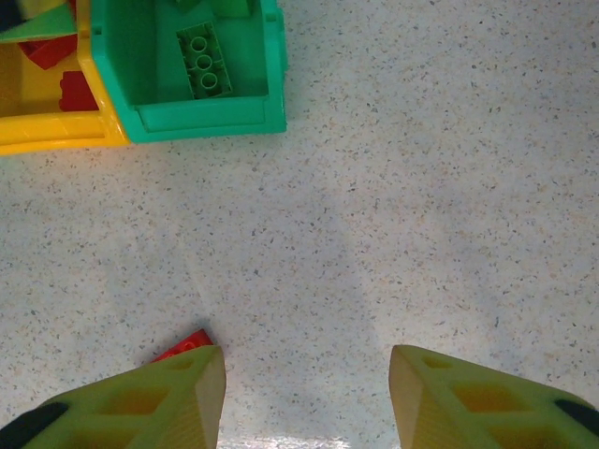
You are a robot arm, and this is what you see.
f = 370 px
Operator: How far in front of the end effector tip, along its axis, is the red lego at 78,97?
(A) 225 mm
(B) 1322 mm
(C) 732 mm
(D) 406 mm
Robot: A
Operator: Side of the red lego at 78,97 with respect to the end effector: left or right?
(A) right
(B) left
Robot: B
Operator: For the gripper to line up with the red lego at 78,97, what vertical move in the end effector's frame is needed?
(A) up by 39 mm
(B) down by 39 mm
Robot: A
